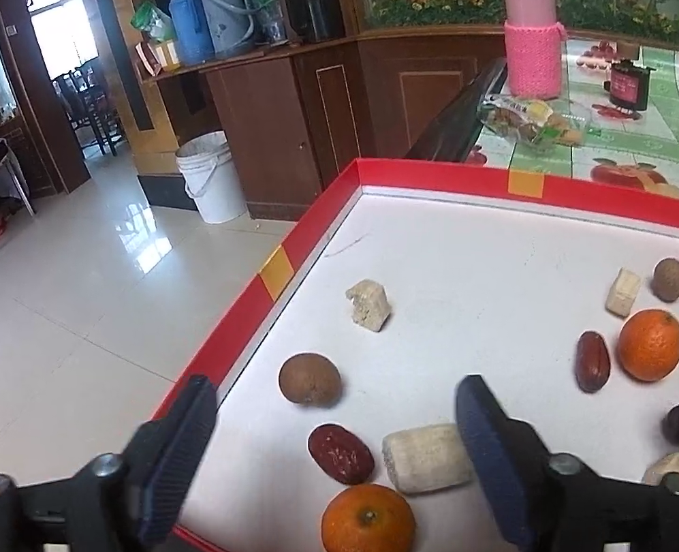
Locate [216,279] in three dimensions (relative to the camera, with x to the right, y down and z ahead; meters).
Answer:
(-0.471, 0.015, 1.570)

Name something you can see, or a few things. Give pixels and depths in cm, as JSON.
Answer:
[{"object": "brown round fruit", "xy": [310, 379], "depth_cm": 16.7}, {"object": "pale root chunk", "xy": [426, 457], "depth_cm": 13.0}, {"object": "red-rimmed tray", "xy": [600, 202], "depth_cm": 24.0}, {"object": "red date", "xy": [341, 454], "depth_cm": 14.4}]

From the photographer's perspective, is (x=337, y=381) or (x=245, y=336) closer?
(x=337, y=381)

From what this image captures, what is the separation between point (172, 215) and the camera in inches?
83.01

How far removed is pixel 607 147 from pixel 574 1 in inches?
43.45

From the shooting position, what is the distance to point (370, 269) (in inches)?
9.56

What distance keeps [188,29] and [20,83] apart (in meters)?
2.218

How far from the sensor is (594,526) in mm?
52

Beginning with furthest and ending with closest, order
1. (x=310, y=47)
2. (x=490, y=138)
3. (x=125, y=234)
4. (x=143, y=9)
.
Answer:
(x=125, y=234)
(x=143, y=9)
(x=310, y=47)
(x=490, y=138)

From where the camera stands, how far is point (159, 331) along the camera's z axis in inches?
54.89

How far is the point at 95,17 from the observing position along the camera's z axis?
1551mm

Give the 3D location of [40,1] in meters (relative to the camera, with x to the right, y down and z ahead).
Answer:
(-3.438, -3.138, 3.113)

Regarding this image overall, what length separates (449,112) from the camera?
490 mm

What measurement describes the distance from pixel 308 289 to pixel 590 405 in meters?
0.160

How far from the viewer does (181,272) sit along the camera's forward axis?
5.434 ft

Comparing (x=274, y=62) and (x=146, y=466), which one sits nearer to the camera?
(x=146, y=466)

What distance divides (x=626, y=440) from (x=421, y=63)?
55.00 inches

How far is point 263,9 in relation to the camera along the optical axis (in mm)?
1333
